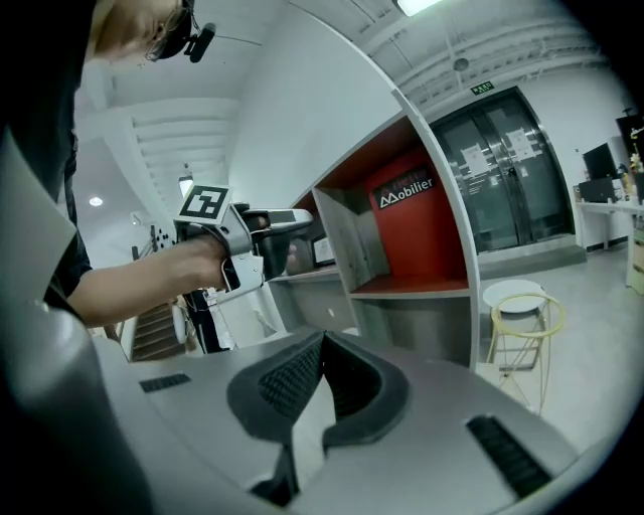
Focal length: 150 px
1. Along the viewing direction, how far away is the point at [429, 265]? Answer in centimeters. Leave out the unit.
29
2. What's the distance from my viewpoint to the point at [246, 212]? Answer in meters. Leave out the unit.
0.19
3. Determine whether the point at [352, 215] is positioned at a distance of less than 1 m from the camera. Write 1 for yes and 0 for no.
1
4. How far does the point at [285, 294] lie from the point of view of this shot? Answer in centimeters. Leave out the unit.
90
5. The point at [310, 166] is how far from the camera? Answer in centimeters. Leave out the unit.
54
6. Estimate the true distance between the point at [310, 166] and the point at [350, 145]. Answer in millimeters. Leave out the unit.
203
